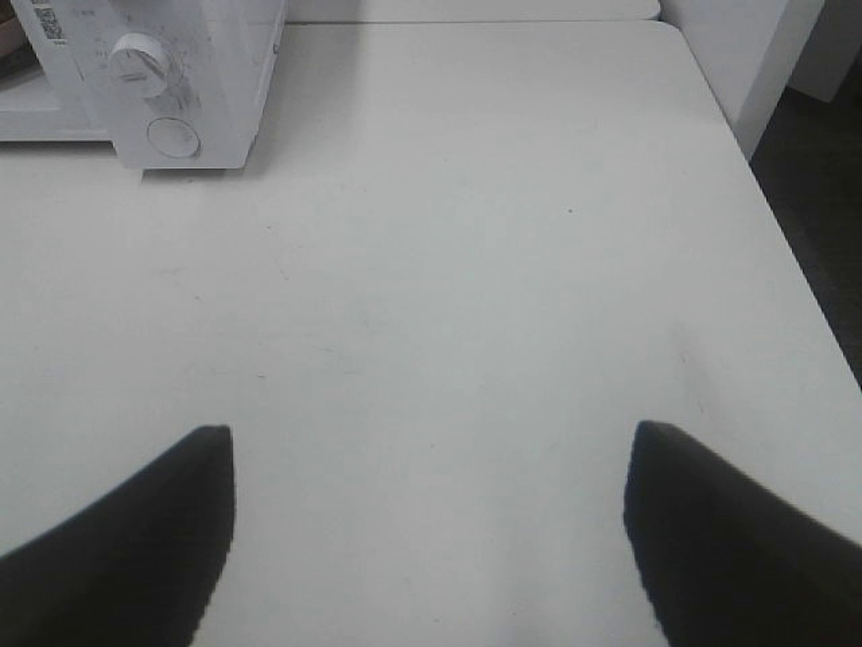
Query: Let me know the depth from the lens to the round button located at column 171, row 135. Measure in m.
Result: It's 0.490 metres away.
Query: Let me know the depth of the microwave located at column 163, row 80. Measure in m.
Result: It's 0.437 metres away.
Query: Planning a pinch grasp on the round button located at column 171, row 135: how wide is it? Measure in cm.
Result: Something like 3.6 centimetres.
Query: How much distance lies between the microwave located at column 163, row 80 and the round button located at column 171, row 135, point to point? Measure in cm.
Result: My estimate is 6.0 centimetres.
